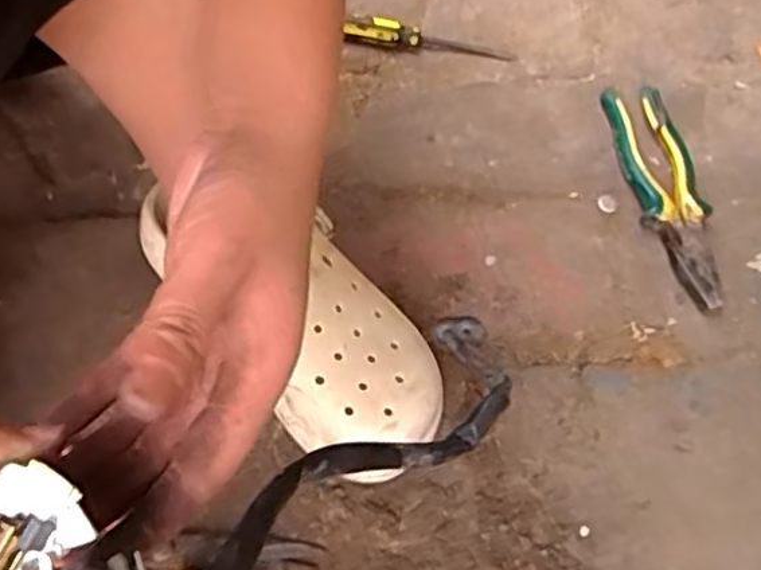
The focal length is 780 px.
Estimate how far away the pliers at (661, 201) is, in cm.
59.6
